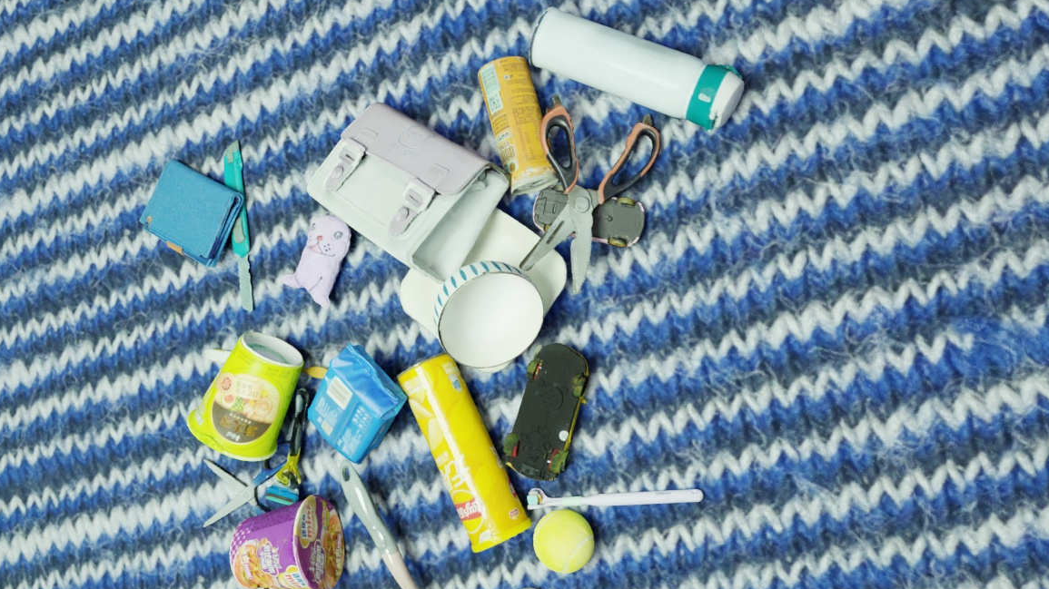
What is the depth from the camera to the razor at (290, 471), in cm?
101.1
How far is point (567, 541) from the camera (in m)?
0.859
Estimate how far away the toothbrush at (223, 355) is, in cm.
104.7
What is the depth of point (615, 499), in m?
0.890
